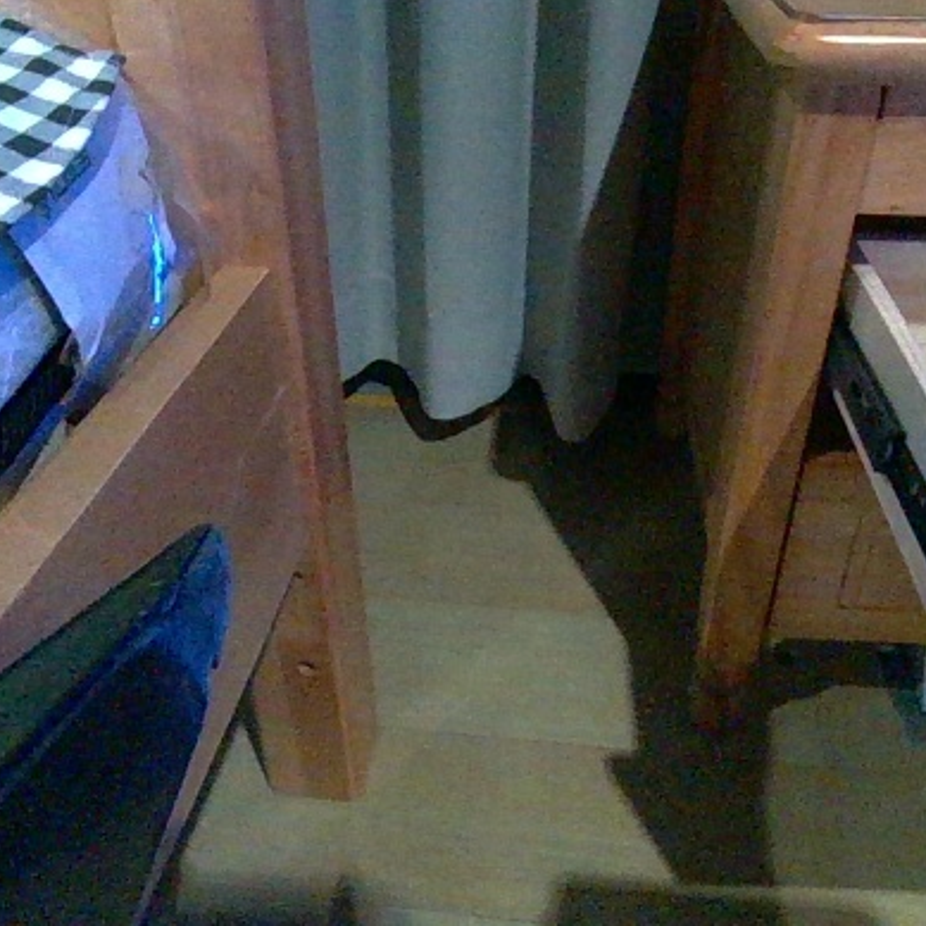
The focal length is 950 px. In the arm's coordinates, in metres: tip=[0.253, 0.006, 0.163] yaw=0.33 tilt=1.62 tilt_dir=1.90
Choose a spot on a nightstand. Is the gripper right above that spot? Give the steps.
Nightstand: pixel (805, 141)
Going straight down, the gripper lands: below the picture
Gap right in the picture ≈ 0.119 m
Gap up in the picture ≈ 0.336 m
Picture right, in the arm's axes = (cos(yaw), sin(yaw)) = (cos(0.33), sin(0.33)) = (0.946, 0.324)
Picture up, in the arm's axes = (-sin(yaw), cos(yaw)) = (-0.324, 0.946)
Move = gap right * picture right + gap up * picture up = 0.119 * (0.946, 0.324) + 0.336 * (-0.324, 0.946) = (0.004, 0.356) m
New position = tip + move = (0.253, 0.006) + (0.004, 0.356) = (0.257, 0.362) m
Length of the move = sqrt(0.004^2 + 0.356^2) = 0.356 m
Lined up (within 0.02 m)? 0.356 >= 0.02, so no
